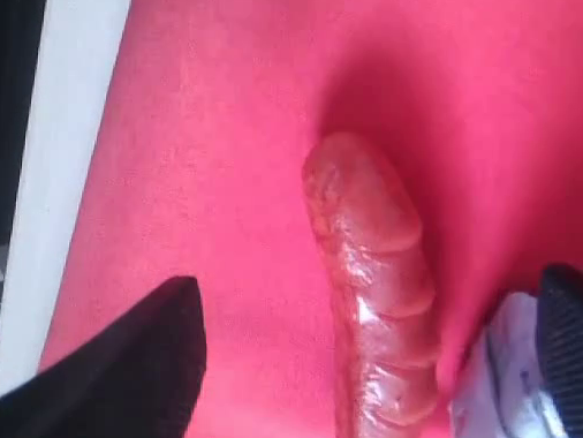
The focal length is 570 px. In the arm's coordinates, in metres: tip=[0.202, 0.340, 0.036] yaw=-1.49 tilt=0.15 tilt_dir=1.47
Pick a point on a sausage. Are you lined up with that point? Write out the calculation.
Sausage: pixel (369, 293)
Where the gripper would land: (377, 272)
Offset right in the image: about -0.001 m
Offset up in the image: about -0.006 m
Image right, in the arm's axes = (cos(yaw), sin(yaw)) = (cos(-1.49), sin(-1.49)) = (0.081, -0.997)
Image up, in the arm's axes = (-sin(yaw), cos(yaw)) = (0.997, 0.081)
Move = offset right * image right + offset up * image up = -0.001 * (0.081, -0.997) + (-0.006) * (0.997, 0.081) = (-0.006, 0.001) m
Target = tip + move = (0.202, 0.340) + (-0.006, 0.001) = (0.196, 0.341) m
Length of the move = sqrt((-0.006)^2 + 0.001^2) = 0.006 m
Lined up (within 0.02 m)? 0.006 < 0.02, so yes
